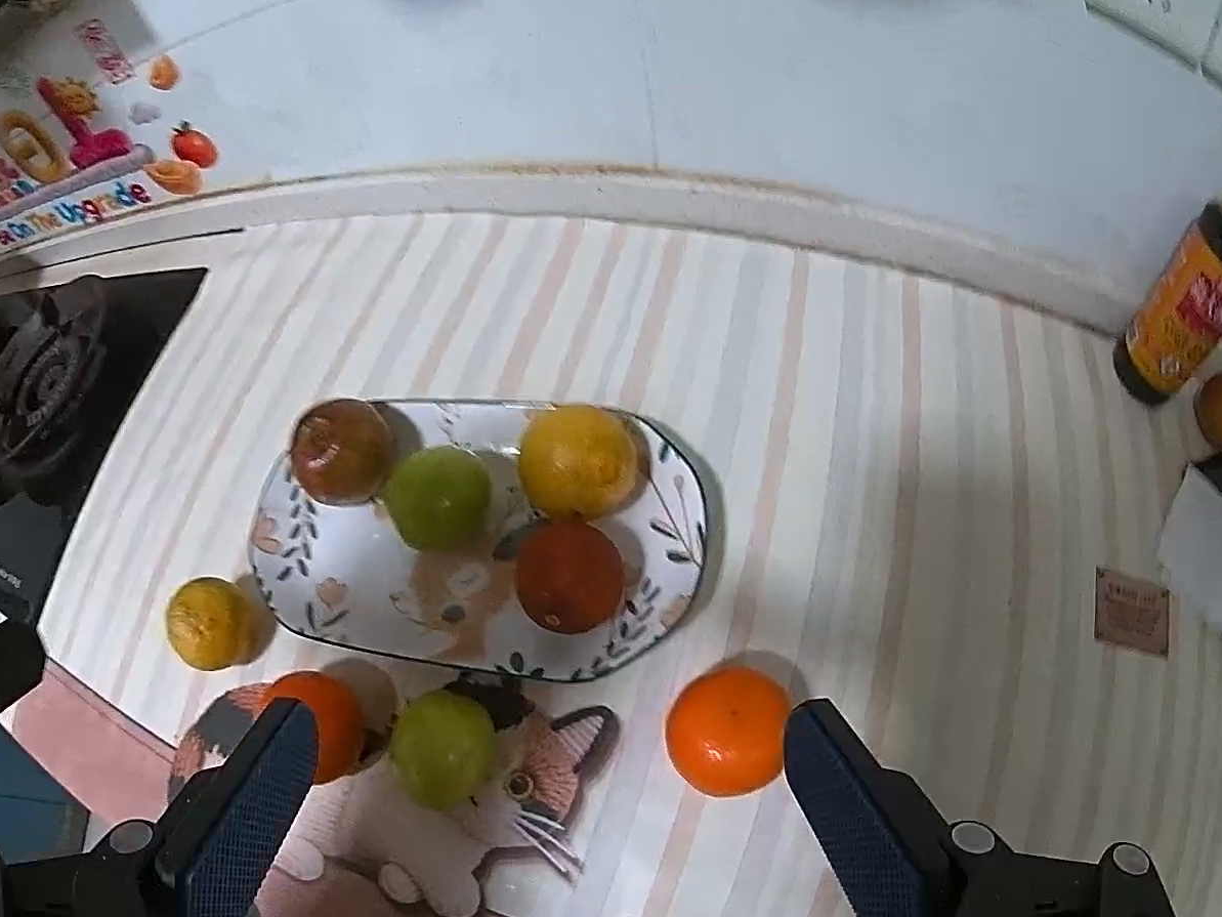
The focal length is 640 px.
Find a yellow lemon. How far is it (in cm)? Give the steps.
Position in the image: (579, 452)
Edges: (518, 462), (642, 462)
Size in the image = 642 − 518 = 124 px
Real size ≈ 6.4 cm
Depth = focal length × real size / size in the image = 640 × 6.4 / 124 = 33.0 cm
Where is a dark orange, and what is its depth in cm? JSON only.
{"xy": [726, 720], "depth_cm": 26.8}
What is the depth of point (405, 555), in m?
0.375
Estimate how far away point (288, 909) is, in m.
0.311
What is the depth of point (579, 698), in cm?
33.2
